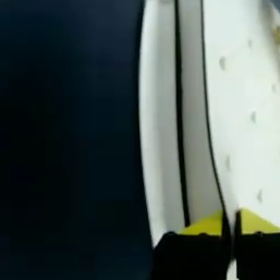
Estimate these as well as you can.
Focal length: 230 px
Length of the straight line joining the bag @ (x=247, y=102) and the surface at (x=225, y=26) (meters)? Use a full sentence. The surface at (x=225, y=26) lies at a distance from the bag @ (x=247, y=102) of about 0.044 meters.
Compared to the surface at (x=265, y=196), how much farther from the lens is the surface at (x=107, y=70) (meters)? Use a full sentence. The depth of the surface at (x=107, y=70) exceeds that of the surface at (x=265, y=196) by 0.022 meters.
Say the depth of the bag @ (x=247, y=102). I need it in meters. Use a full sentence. The camera's distance to the bag @ (x=247, y=102) comes out to 0.115 meters.
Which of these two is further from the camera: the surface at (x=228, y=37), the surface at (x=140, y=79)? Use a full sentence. When the surface at (x=228, y=37) and the surface at (x=140, y=79) are compared by camera distance, the farther is the surface at (x=140, y=79).
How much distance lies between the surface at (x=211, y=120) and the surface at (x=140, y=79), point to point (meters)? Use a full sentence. The actual distance between the surface at (x=211, y=120) and the surface at (x=140, y=79) is close to 0.068 meters.
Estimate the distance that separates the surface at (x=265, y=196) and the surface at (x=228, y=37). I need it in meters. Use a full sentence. Measured point to point, the surface at (x=265, y=196) and the surface at (x=228, y=37) are 0.093 meters apart.
